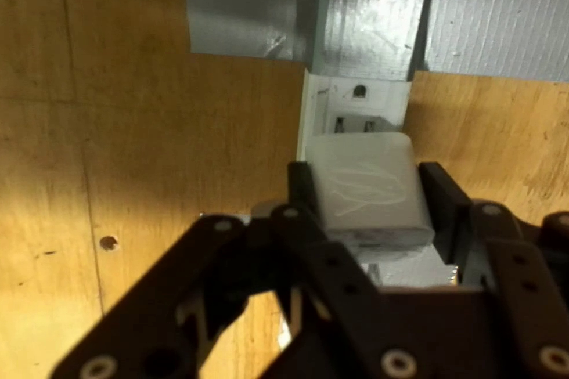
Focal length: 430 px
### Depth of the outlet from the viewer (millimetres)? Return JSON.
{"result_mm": 180}

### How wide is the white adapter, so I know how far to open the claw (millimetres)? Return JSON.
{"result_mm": 39}

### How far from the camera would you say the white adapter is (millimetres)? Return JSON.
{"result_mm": 159}

